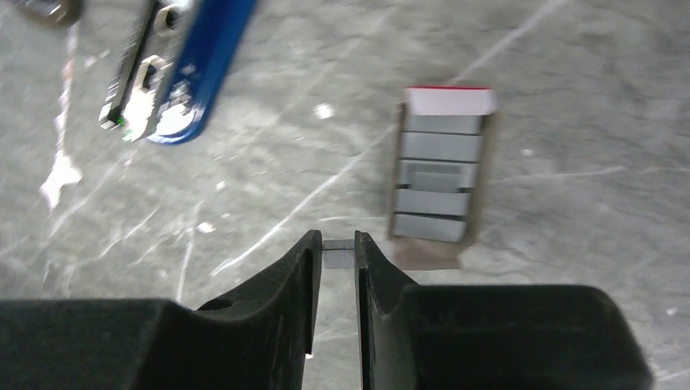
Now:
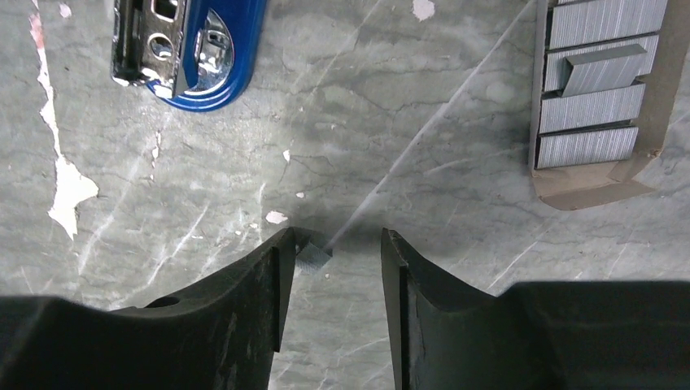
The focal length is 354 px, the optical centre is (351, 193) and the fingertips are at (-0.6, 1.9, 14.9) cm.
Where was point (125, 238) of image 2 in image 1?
[92, 217]
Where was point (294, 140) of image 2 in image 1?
[227, 176]
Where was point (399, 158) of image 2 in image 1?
[299, 205]
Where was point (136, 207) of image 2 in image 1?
[106, 196]
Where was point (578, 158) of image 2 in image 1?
[422, 234]
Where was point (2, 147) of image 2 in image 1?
[22, 134]
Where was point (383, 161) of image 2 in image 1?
[288, 205]
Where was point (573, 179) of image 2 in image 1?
[419, 249]
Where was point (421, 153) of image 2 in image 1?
[315, 205]
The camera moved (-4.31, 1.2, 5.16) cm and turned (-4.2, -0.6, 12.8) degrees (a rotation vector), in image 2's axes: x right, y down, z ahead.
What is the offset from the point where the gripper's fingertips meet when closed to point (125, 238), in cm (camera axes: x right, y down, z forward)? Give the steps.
Same point in image 1: (92, 217)
Lens distortion: small, but there's too little parallax to triangulate reliably
Depth by eye ≈ 15.1 cm
Right of the camera = (x - centre x) * depth / focal length = (125 - 351) * 15.1 / 354 = -9.6 cm
Down from the camera = (y - centre y) * depth / focal length = (238 - 193) * 15.1 / 354 = 1.9 cm
Offset = (right, down, depth) - fingertips = (-9.6, 1.9, 15.1) - (-0.6, 1.9, 14.9) = (-9.0, 0.0, 0.2) cm
Between the fingers? no
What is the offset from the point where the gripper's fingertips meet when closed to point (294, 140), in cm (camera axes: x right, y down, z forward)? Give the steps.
Same point in image 1: (227, 176)
Lens distortion: small
Without the rotation = (227, 176) rotated by (4.2, 0.6, -12.8) degrees = (227, 178)
Disparity in x = 227 - 294 = -67 px
Pixels from centre = 227 - 351 = -124 px
Depth = (focal length * move right - pixels from centre * move ahead) / disparity = (354 * (-4.31) - (-124) * 5.16) / (-67) = (-1525.74 - (-639.84)) / (-67) = -885.9 / (-67) = 13.2 cm
Right of the camera = (x - centre x) * depth / focal length = (294 - 351) * 13.2 / 354 = -2.1 cm
Down from the camera = (y - centre y) * depth / focal length = (140 - 193) * 13.2 / 354 = -2.0 cm
Offset = (right, down, depth) - fingertips = (-2.1, -2.0, 13.2) - (-0.6, 1.9, 14.9) = (-1.5, -3.9, -1.7) cm
Between the fingers? no
